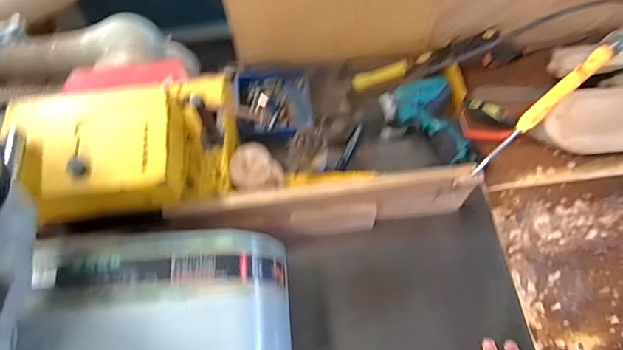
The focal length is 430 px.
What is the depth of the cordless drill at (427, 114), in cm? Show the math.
Opposite edges: (416, 80), (451, 164)
Actual span ≈ 16.2 cm
Span in the image = √((451 − 416)² + (164 − 80)²) = 91 px
Depth = focal length × actual span / span in the image = 430 × 16.2 / 91 = 76.5 cm
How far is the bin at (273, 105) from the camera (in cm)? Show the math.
Opposite edges: (235, 98), (311, 98)
Actual span ≈ 14.1 cm
Span in the image = 311 − 235 = 76 px
Depth = focal length × actual span / span in the image = 430 × 14.1 / 76 = 79.8 cm
